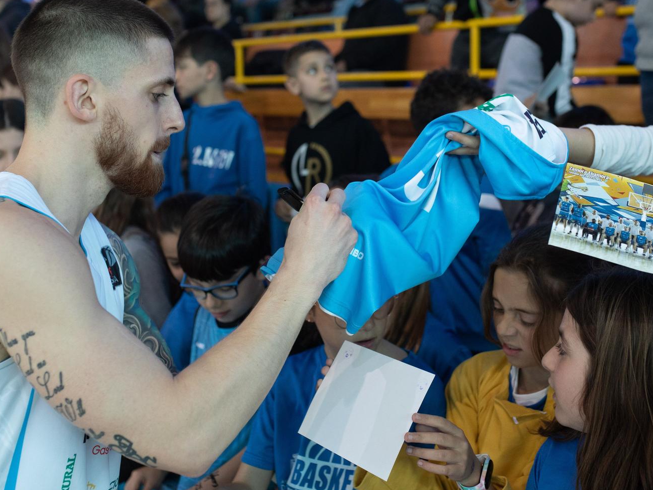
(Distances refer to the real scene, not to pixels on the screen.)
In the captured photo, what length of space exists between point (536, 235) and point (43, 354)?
1.20 metres

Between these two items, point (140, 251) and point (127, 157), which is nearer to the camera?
point (127, 157)

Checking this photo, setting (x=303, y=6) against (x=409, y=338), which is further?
(x=303, y=6)

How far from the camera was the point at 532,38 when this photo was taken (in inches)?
134

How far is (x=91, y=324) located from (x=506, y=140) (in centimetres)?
83

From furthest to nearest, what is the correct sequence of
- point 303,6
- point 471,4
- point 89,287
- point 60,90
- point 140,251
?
point 303,6 > point 471,4 > point 140,251 > point 60,90 > point 89,287

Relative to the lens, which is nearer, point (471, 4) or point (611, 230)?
point (611, 230)

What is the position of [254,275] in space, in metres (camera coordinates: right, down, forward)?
(-0.24, 0.10, 2.41)

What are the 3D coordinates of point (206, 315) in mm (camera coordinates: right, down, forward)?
(-423, 245, 2510)

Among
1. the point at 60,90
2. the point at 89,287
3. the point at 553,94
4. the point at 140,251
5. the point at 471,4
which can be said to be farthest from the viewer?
the point at 471,4

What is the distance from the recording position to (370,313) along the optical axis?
52.7 inches

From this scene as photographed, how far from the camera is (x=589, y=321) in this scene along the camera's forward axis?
1389mm

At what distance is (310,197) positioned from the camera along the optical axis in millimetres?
1333

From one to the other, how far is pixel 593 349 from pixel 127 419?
0.87 m

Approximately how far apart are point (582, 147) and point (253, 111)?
19.6 feet

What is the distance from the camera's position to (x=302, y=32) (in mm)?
8702

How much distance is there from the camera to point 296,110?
272 inches

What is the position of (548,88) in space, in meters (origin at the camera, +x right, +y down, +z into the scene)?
(0.89, -0.63, 2.82)

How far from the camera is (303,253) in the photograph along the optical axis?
4.19 ft

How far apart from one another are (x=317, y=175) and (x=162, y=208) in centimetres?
119

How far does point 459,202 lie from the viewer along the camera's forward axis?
1.45 m

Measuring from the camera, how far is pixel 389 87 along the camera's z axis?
6481mm

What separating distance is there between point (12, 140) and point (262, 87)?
523 centimetres
